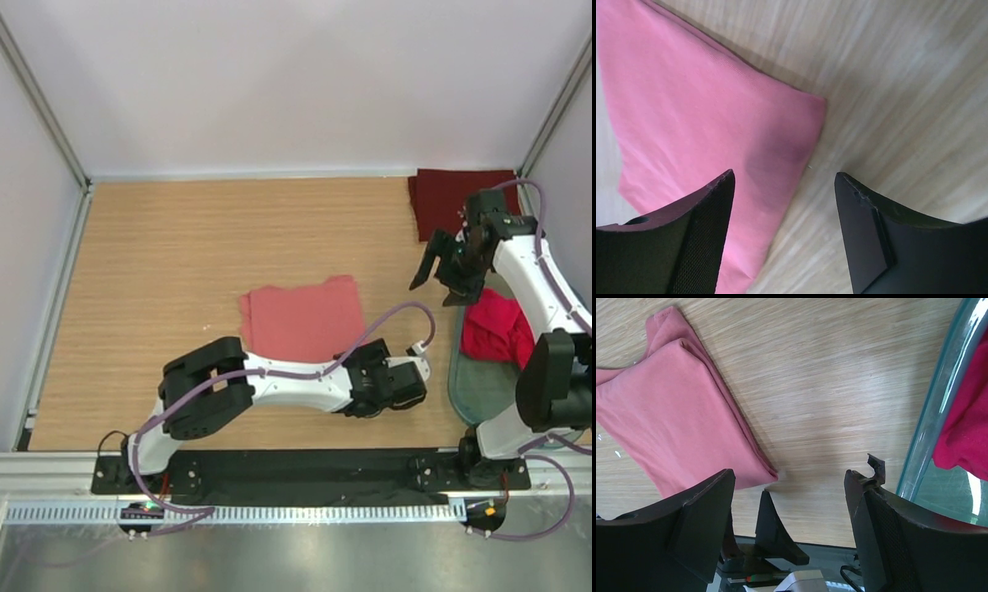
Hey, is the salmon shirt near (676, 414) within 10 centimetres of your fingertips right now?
no
